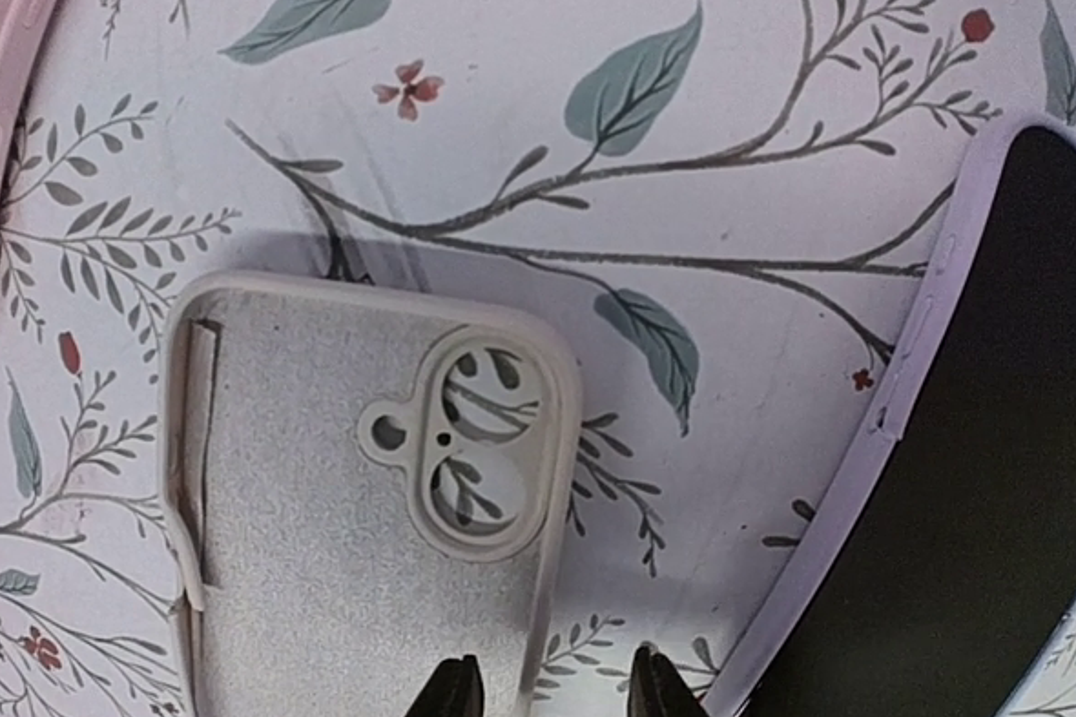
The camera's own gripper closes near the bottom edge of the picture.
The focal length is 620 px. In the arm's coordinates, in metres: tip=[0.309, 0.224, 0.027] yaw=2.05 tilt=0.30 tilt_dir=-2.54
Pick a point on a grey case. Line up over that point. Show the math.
Grey case: pixel (341, 551)
Where the gripper would land: (555, 622)
Offset right in the picture ≈ -0.040 m
Offset up in the picture ≈ 0.014 m
Picture right, in the arm's axes = (cos(yaw), sin(yaw)) = (cos(2.05), sin(2.05)) = (-0.461, 0.887)
Picture up, in the arm's axes = (-sin(yaw), cos(yaw)) = (-0.887, -0.461)
Move = offset right × picture right + offset up × picture up = -0.040 × (-0.461, 0.887) + 0.014 × (-0.887, -0.461) = (0.006, -0.042) m
Target = tip + move = (0.309, 0.224) + (0.006, -0.042) = (0.315, 0.182) m
Distance to move = √(0.006² + (-0.042)²) = 0.042 m
Lined up already (within 0.02 m)? 0.042 ≥ 0.02, so no
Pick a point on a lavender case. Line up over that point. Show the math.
Lavender case: pixel (980, 533)
Where the gripper would land: (555, 622)
Offset right in the picture ≈ 0.082 m
Offset up in the picture ≈ 0.017 m
Picture right, in the arm's axes = (cos(yaw), sin(yaw)) = (cos(2.05), sin(2.05)) = (-0.461, 0.887)
Picture up, in the arm's axes = (-sin(yaw), cos(yaw)) = (-0.887, -0.461)
Move = offset right × picture right + offset up × picture up = 0.082 × (-0.461, 0.887) + 0.017 × (-0.887, -0.461) = (-0.053, 0.065) m
Target = tip + move = (0.309, 0.224) + (-0.053, 0.065) = (0.256, 0.289) m
Distance to move = √((-0.053)² + 0.065²) = 0.084 m
Lined up already (within 0.02 m)? 0.084 ≥ 0.02, so no
